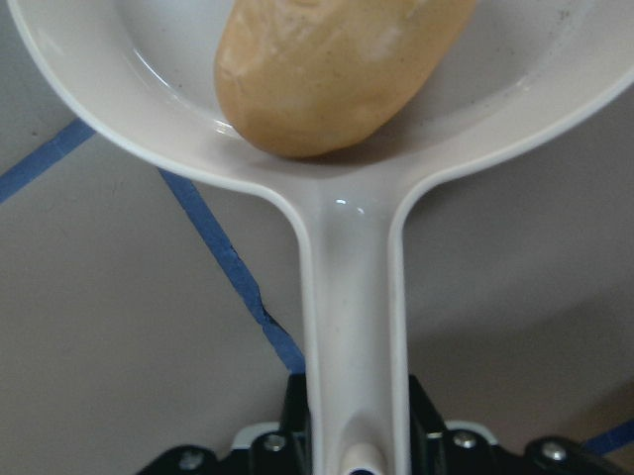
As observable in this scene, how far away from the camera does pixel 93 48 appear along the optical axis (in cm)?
16.1

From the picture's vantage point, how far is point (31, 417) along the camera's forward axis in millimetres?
229

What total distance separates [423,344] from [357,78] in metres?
0.12

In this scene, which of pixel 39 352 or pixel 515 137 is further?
pixel 39 352

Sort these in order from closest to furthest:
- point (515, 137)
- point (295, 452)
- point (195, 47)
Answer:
point (295, 452) < point (515, 137) < point (195, 47)

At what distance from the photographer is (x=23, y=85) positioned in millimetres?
201

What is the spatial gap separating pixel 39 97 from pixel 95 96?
7.5 cm

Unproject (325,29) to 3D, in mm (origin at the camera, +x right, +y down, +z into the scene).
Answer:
(1, -57, 128)

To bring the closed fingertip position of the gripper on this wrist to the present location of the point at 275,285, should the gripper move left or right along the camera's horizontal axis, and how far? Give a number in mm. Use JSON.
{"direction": "left", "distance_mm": 31}

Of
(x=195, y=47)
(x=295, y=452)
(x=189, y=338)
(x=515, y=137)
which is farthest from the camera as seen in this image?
(x=189, y=338)

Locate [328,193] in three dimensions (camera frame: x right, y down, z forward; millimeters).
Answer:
(2, -13, 146)

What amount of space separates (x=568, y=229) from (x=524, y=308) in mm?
37

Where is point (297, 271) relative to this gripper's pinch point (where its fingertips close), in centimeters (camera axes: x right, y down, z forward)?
(-2.2, -4.4, 4.0)

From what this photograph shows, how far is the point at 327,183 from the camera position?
148 millimetres

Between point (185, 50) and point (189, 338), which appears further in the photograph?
point (189, 338)

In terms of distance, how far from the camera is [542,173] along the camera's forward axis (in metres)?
0.18

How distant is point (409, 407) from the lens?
0.14 m

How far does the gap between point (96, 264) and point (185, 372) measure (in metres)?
0.07

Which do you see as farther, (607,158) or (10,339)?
(10,339)

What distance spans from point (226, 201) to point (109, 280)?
0.07m

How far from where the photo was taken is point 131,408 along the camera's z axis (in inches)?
8.71

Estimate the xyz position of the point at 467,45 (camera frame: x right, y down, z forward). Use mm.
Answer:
(52, -68, 165)

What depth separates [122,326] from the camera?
21.4cm

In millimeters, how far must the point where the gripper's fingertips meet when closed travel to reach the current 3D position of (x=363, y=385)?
27

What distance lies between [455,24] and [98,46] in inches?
4.84

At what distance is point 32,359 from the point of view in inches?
8.80

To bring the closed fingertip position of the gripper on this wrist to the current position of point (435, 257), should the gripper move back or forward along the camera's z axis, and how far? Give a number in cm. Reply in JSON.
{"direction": "forward", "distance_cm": 3.1}
